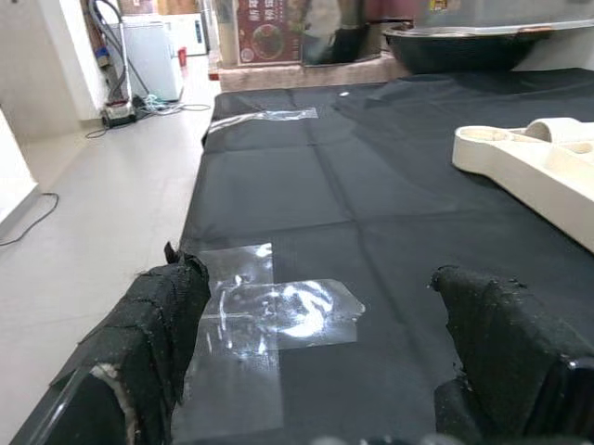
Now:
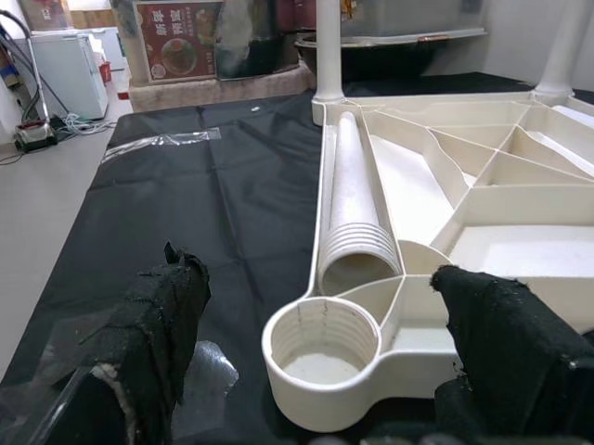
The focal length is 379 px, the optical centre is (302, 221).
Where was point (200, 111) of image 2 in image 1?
[290, 93]
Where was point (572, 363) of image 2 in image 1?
on the gripper
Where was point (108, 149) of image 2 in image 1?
[213, 122]
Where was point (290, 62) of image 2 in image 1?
[372, 52]
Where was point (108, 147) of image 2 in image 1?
[212, 120]
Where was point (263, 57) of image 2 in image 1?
[347, 45]
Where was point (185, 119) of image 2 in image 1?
[277, 99]
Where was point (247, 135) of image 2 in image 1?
[341, 117]
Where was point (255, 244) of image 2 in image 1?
[367, 210]
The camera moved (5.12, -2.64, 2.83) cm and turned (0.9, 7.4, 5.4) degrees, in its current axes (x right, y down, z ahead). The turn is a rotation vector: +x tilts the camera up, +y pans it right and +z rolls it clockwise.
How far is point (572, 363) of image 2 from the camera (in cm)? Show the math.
Same point in image 1: it moves with the camera, so can't triangulate
Depth by eye ≈ 5.9 cm
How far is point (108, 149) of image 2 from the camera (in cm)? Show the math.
Same point in image 1: (213, 122)
Lens distortion: small
Without the rotation = (213, 122) rotated by (-0.9, -7.4, -5.4) degrees = (151, 136)
Shift in x = 151 - 108 = 43 px
Pixels from centre = 151 - 302 = -151 px
Depth = (focal length · move right - pixels from centre · move ahead) / shift = (379 · 5.12 - (-151) · 2.83) / 43 = (1940.48 - (-427.33)) / 43 = 2367.81 / 43 = 55.1 cm
